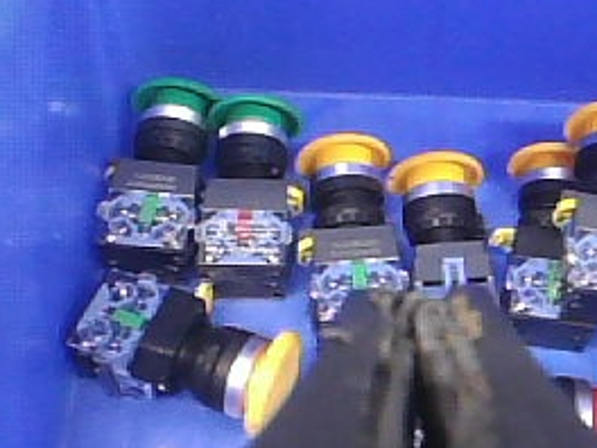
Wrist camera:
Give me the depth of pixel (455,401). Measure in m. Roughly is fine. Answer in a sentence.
Looking through the camera, pixel (455,401) is about 0.09m away.
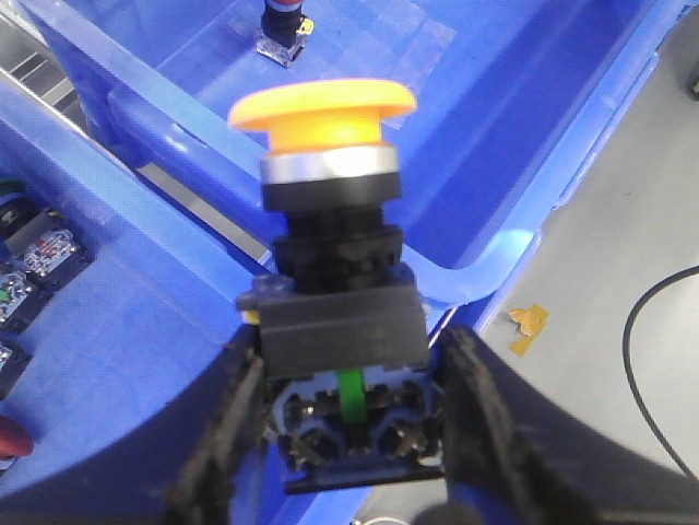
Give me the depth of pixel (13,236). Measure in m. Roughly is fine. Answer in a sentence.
Looking through the camera, pixel (13,236) is about 0.36m away.
